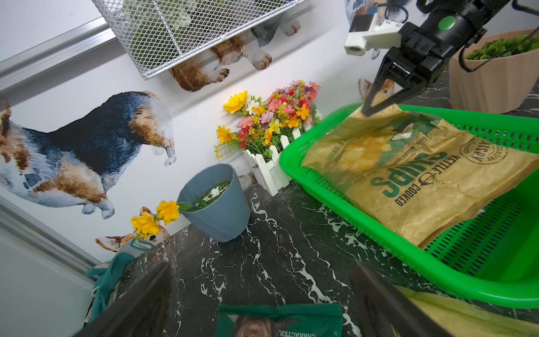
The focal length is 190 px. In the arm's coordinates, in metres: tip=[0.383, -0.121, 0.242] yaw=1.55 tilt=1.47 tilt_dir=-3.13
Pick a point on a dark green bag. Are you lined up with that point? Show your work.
Dark green bag: pixel (280, 320)
Spot straight below the gripper: below the image
Error right in the image ≈ -0.055 m
Error up in the image ≈ 0.057 m
Image right, in the arm's axes = (cos(yaw), sin(yaw)) = (cos(1.55), sin(1.55)) = (0.021, 1.000)
Image up, in the arm's axes = (-sin(yaw), cos(yaw)) = (-1.000, 0.021)
Move = error right × image right + error up × image up = -0.055 × (0.021, 1.000) + 0.057 × (-1.000, 0.021) = (-0.058, -0.054) m
Goal = tip + move = (0.383, -0.121) + (-0.058, -0.054) = (0.325, -0.175) m
Distance to move = √((-0.058)² + (-0.054)²) = 0.079 m
Lined up (within 0.02 m)? 0.079 ≥ 0.02, so no
